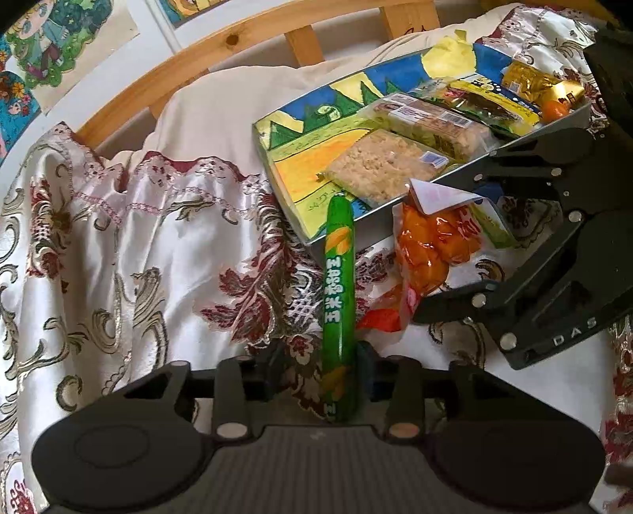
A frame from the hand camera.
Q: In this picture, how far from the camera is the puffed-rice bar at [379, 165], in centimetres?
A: The depth is 23.8 cm.
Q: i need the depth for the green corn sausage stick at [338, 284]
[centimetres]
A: Looks like 16.2 cm.
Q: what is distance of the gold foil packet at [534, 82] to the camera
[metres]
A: It's 0.216 m away.
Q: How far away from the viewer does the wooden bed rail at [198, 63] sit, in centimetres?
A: Looks like 35.6 cm.
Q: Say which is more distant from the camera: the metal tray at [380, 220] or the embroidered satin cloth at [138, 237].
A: The embroidered satin cloth is further away.
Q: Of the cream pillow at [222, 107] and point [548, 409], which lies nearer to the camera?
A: Point [548, 409], I think.
